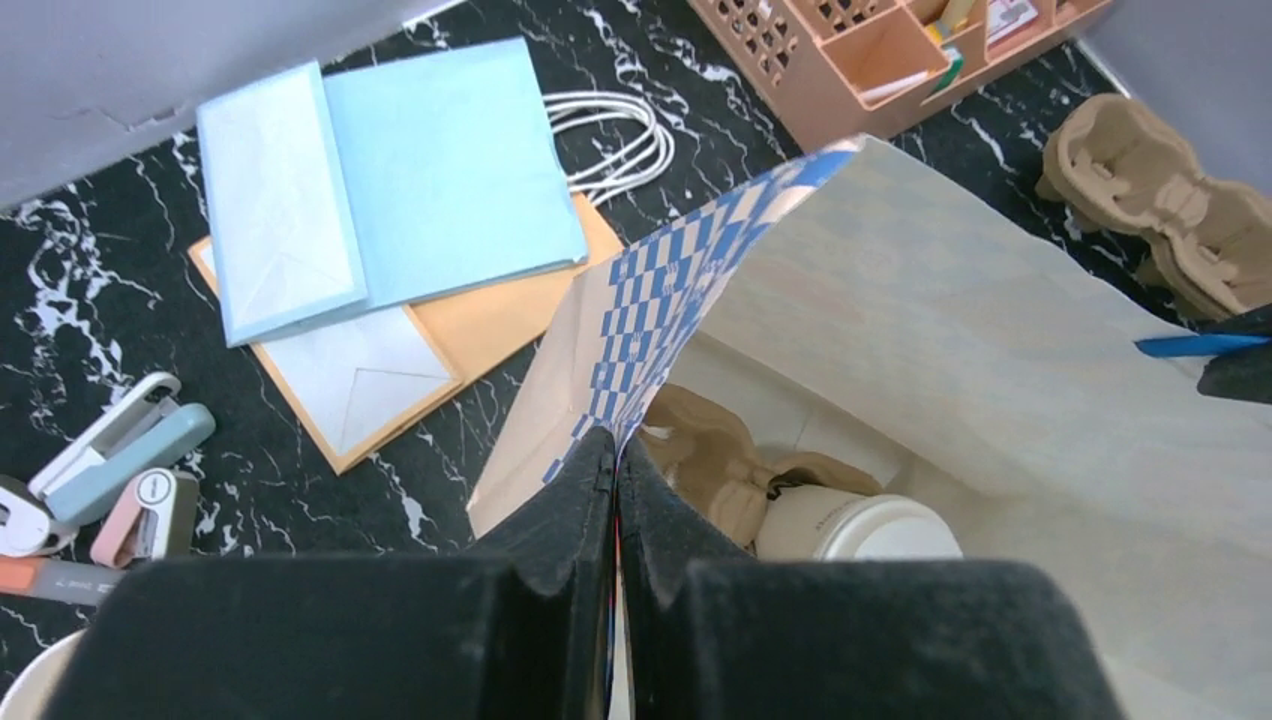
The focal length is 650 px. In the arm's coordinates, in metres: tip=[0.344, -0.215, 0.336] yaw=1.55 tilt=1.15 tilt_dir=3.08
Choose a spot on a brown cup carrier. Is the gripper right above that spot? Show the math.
Brown cup carrier: pixel (735, 494)
Where the gripper would land: (574, 514)
Gap right in the picture ≈ 0.094 m
Gap up in the picture ≈ 0.009 m
Picture right, in the arm's axes = (cos(yaw), sin(yaw)) = (cos(1.55), sin(1.55)) = (0.021, 1.000)
Picture up, in the arm's axes = (-sin(yaw), cos(yaw)) = (-1.000, 0.021)
Move = gap right * picture right + gap up * picture up = 0.094 * (0.021, 1.000) + 0.009 * (-1.000, 0.021) = (-0.007, 0.094) m
New position = tip + move = (0.344, -0.215) + (-0.007, 0.094) = (0.337, -0.121) m
Length of the move = sqrt((-0.007)^2 + 0.094^2) = 0.094 m
Lined up (within 0.02 m)? 0.094 >= 0.02, so no
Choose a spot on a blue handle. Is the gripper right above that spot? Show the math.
Blue handle: pixel (81, 501)
Where the gripper would land: (574, 514)
Gap right in the picture ≈ -0.313 m
Gap up in the picture ≈ 0.002 m
Picture right, in the arm's axes = (cos(yaw), sin(yaw)) = (cos(1.55), sin(1.55)) = (0.021, 1.000)
Picture up, in the arm's axes = (-sin(yaw), cos(yaw)) = (-1.000, 0.021)
Move = gap right * picture right + gap up * picture up = -0.313 * (0.021, 1.000) + 0.002 * (-1.000, 0.021) = (-0.009, -0.313) m
New position = tip + move = (0.344, -0.215) + (-0.009, -0.313) = (0.335, -0.528) m
Length of the move = sqrt((-0.009)^2 + (-0.313)^2) = 0.313 m
Lined up (within 0.02 m)? 0.313 >= 0.02, so no
